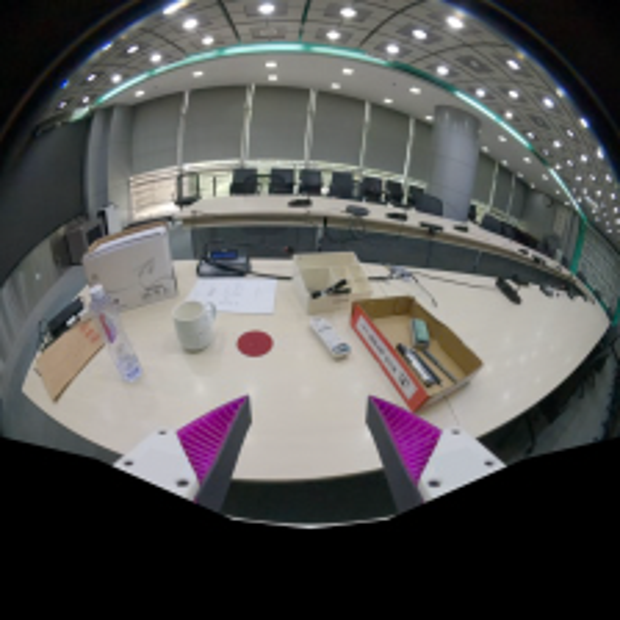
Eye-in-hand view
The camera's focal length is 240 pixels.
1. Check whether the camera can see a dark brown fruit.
no
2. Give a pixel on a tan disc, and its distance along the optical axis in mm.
not in the image
3. Locate a pale table and estimate the distance from the camera (mm).
[278, 402], 459 mm
4. So how much further back is point [413, 139] than the red round disc at [256, 344], then?
4099 mm
5. If you measured straight from the open cardboard box at [416, 352] to point [449, 339] with a ruler, what would you get?
110 mm
6. Say which is nearer to the lens: point [427, 327] or point [181, 172].
point [427, 327]
7. distance from camera to point [214, 125]?
3551 mm
8. What's the front-to-back distance from the white cup at [195, 325] to point [336, 167], relative to the camera?
4374 mm
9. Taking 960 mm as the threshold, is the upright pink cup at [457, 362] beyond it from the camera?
no upright pink cup in this image
